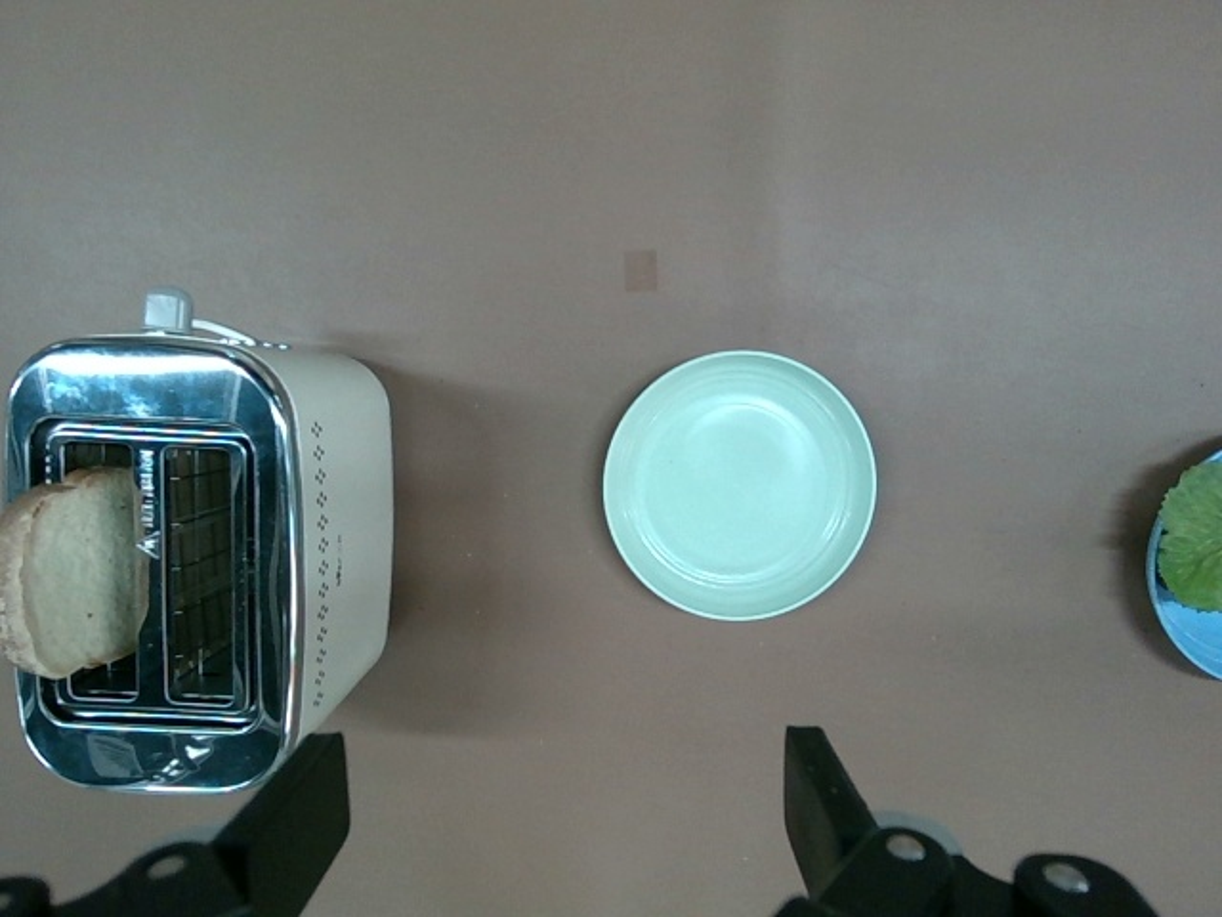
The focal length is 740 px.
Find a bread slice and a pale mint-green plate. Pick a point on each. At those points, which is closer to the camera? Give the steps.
Bread slice: at (73, 568), depth: about 36.8 cm
Pale mint-green plate: at (739, 478), depth: about 55.4 cm
Depths: 36.8 < 55.4
Closer to the camera: bread slice
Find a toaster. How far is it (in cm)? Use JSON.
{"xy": [252, 444], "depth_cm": 37.8}
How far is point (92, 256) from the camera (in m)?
0.547
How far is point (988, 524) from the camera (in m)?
0.567
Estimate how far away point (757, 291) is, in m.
0.548
